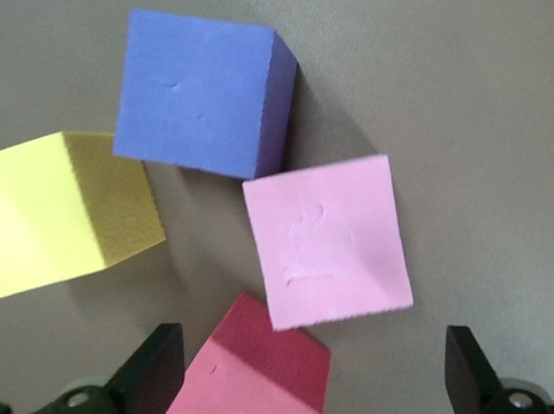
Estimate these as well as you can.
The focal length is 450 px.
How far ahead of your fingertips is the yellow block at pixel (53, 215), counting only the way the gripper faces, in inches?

0.9in

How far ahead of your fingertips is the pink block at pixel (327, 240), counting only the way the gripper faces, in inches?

0.7in

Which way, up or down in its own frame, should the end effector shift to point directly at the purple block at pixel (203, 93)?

up

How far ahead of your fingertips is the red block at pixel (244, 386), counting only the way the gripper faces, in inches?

0.8in

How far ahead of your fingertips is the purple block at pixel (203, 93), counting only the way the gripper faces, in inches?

0.9in

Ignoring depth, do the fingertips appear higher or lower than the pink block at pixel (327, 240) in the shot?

lower

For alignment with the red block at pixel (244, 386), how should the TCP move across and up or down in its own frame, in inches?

left: 1.2in, then down: 1.0in

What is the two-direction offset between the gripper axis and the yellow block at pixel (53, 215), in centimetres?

left: 10.8cm, then up: 4.7cm

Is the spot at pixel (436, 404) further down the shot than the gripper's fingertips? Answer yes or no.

yes

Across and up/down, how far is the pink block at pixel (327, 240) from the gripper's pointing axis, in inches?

right: 0.2in, then up: 1.5in

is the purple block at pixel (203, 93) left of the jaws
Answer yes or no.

yes

